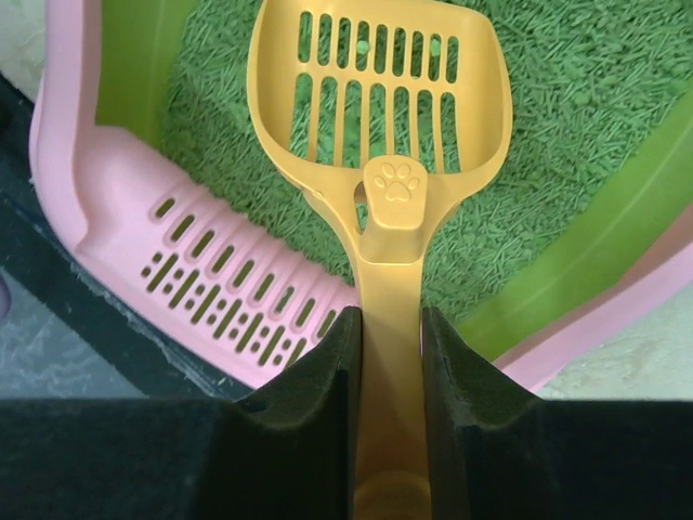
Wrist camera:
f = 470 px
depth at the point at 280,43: 8 in
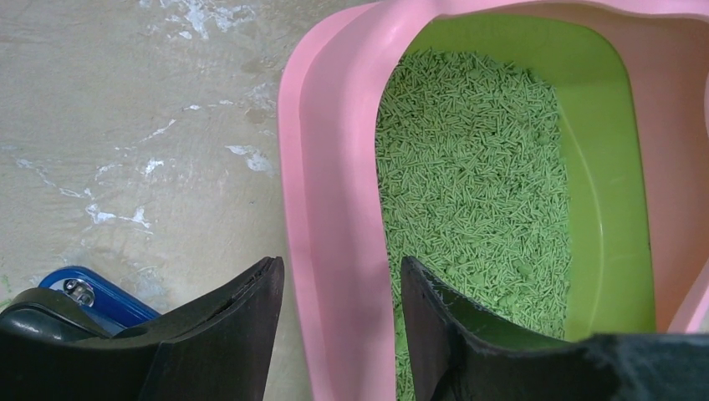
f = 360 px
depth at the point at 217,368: 3 in
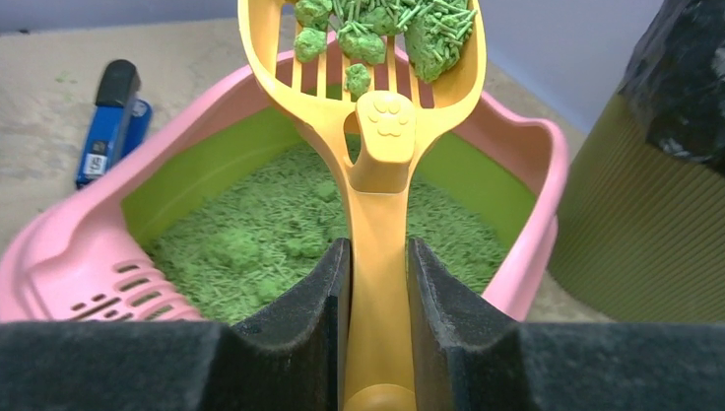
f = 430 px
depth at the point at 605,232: 14 in
